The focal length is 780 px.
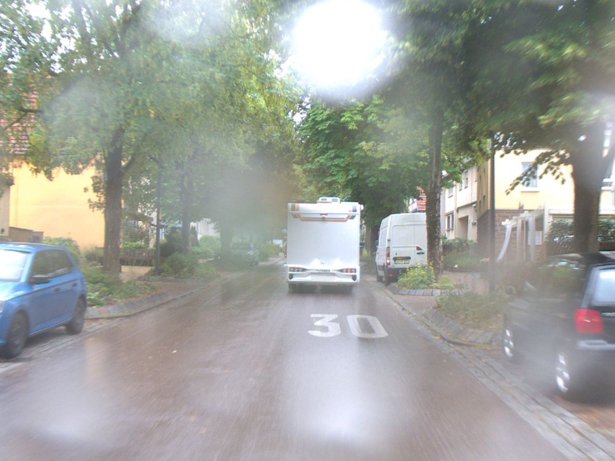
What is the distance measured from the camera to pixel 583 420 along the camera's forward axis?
23.4 feet

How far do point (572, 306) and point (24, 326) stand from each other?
7.34 m

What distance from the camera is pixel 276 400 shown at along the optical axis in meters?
7.52

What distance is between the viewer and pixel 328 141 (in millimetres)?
37237

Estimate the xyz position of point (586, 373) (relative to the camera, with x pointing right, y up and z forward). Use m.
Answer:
(2.68, -1.31, 7.32)

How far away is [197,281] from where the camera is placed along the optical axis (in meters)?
27.9

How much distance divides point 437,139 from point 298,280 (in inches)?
240

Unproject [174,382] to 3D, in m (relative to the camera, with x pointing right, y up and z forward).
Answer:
(-1.45, -1.59, 8.55)

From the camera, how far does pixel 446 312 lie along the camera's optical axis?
14871 millimetres

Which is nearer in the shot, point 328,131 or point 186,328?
point 186,328

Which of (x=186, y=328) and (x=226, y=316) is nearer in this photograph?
(x=186, y=328)

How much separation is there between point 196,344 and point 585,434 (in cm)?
655

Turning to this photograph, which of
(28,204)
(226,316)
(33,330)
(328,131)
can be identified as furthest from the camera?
(28,204)

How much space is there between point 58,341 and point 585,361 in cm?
814

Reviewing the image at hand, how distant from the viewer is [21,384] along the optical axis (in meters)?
8.54

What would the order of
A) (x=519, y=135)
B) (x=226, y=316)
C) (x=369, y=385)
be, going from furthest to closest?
1. (x=226, y=316)
2. (x=519, y=135)
3. (x=369, y=385)

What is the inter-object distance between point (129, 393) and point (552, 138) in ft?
20.7

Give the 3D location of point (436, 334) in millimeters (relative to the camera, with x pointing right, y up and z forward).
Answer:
(2210, -1692, 13153)

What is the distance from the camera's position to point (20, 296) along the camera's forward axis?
1103cm

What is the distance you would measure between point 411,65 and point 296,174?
34.5 meters

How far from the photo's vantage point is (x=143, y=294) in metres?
19.1

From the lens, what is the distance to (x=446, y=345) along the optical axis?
11729 millimetres

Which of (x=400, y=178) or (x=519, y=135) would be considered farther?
(x=400, y=178)
